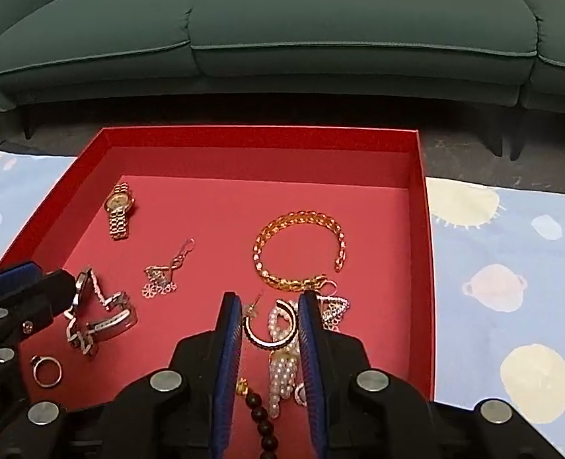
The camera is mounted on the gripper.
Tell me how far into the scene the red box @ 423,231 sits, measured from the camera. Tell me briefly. 20.3 cm.
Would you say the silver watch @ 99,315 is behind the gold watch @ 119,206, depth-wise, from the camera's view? nope
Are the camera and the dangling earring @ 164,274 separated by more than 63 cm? nope
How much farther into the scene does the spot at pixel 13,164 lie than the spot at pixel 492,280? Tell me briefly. by 14.5 cm
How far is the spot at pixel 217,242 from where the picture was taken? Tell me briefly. Close to 26.7 cm.
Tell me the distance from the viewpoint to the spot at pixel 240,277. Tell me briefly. Looks like 24.6 cm.
